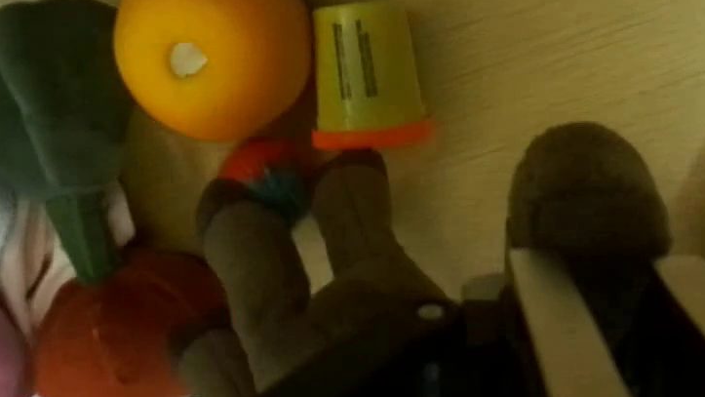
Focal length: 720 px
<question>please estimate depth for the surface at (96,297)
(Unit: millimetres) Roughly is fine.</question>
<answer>roughly 325 millimeters</answer>
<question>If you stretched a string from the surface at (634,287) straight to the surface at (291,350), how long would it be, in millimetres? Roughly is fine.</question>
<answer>roughly 111 millimeters</answer>
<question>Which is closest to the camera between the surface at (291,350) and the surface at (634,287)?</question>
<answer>the surface at (634,287)</answer>
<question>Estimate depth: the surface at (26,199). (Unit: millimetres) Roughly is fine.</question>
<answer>roughly 327 millimeters</answer>
